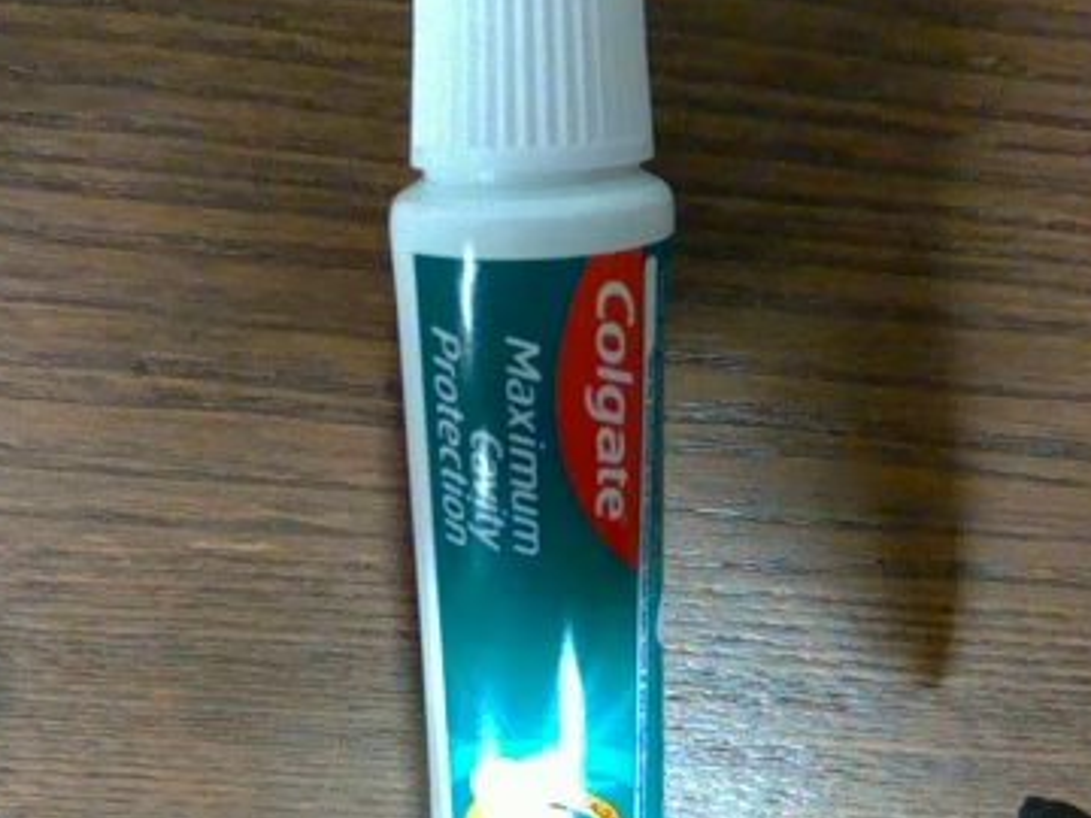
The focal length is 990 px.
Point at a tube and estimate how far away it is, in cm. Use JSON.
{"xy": [537, 216], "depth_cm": 6.9}
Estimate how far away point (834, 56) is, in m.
0.085
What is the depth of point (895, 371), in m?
0.096
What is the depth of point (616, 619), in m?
0.082
